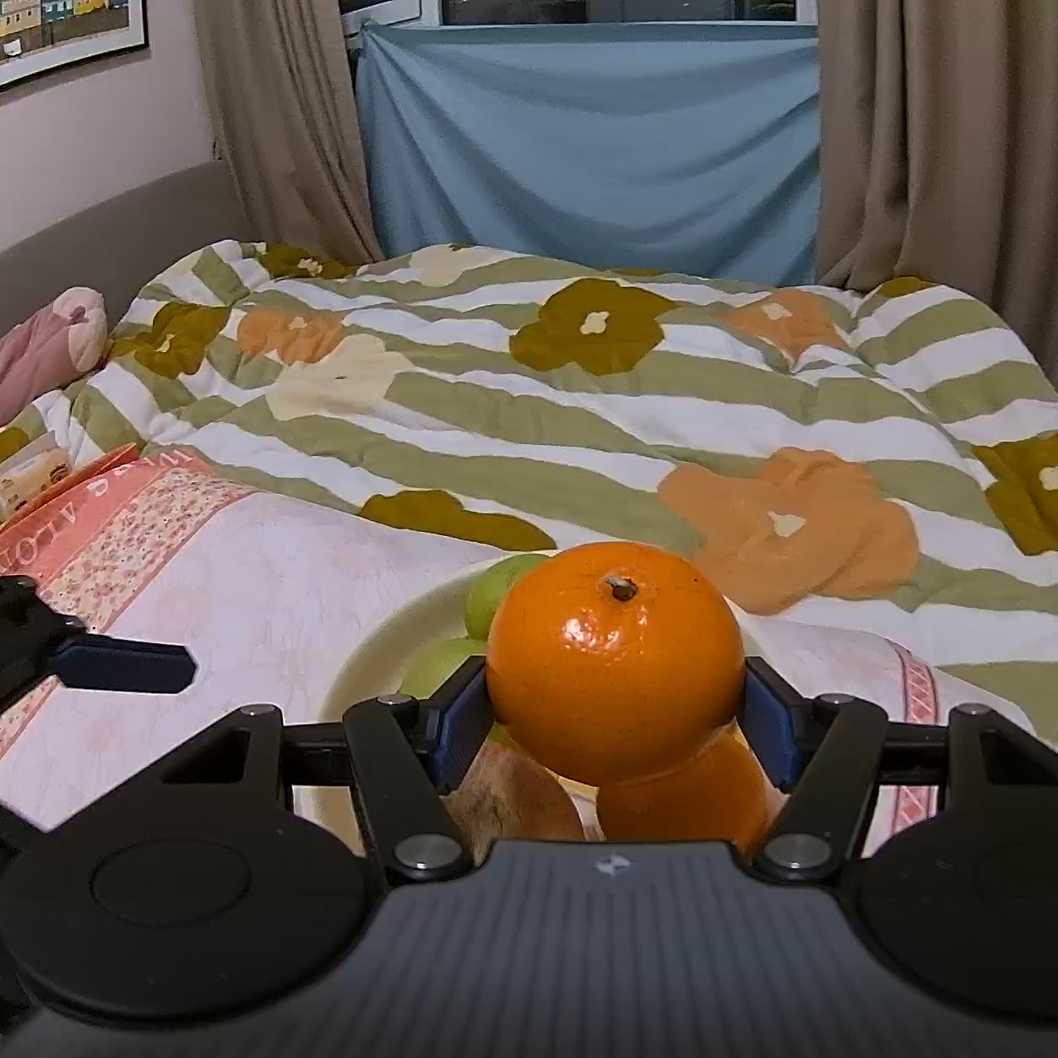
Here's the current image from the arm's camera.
<question>Does the large orange near (612, 646) measure less than 30 mm from side to side?</question>
<answer>no</answer>
